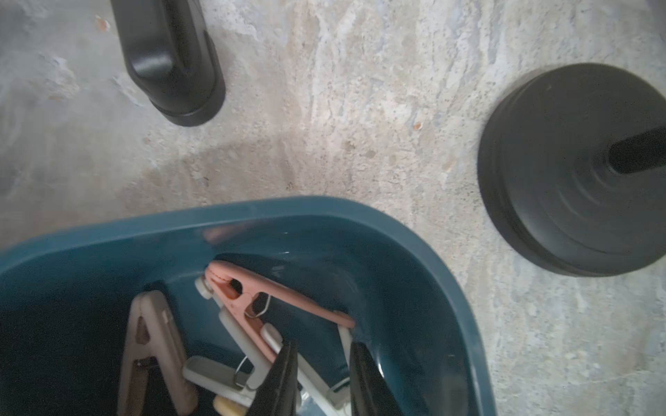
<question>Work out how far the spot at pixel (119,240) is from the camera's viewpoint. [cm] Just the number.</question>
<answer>6.7</answer>
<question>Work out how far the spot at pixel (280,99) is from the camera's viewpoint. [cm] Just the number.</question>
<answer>14.2</answer>
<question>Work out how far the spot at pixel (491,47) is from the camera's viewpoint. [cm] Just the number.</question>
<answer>15.0</answer>
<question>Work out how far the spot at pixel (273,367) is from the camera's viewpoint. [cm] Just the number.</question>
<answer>7.9</answer>
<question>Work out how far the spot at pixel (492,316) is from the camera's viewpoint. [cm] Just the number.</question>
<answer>13.3</answer>
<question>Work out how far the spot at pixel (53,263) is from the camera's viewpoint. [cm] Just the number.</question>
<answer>6.9</answer>
